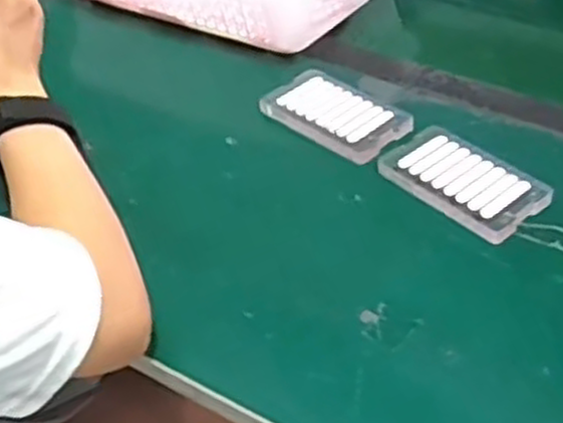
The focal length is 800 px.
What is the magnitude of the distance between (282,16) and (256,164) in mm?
204

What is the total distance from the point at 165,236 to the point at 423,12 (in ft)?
5.045

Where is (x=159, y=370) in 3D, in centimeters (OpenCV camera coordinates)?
(-7.5, 9.9, 51.4)

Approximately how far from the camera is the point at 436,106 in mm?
707

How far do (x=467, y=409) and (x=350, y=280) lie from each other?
0.422ft

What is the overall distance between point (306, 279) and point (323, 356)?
69mm

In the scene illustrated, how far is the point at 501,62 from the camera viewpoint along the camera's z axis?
1.882m

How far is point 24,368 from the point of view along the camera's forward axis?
1.493 feet

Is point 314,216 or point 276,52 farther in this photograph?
point 276,52

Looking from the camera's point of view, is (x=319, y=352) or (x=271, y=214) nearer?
(x=319, y=352)

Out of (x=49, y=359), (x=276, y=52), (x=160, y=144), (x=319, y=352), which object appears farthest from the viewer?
(x=276, y=52)

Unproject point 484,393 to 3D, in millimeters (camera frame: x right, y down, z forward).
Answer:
(122, 109, 468)

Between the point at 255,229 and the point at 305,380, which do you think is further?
the point at 255,229

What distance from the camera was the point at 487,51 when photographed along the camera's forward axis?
1.899 metres

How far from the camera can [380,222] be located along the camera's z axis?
0.590 metres

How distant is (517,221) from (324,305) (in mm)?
157

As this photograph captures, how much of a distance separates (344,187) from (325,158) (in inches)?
1.56

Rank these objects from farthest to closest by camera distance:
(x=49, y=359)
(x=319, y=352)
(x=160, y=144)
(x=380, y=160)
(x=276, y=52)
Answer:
(x=276, y=52)
(x=160, y=144)
(x=380, y=160)
(x=319, y=352)
(x=49, y=359)

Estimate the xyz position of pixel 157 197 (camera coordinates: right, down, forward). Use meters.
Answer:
(-0.095, -0.011, 0.638)

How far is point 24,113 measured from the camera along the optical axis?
0.563 m

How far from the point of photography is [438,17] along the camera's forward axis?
6.456ft

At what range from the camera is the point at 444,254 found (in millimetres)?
554

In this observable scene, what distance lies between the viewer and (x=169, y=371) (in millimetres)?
509
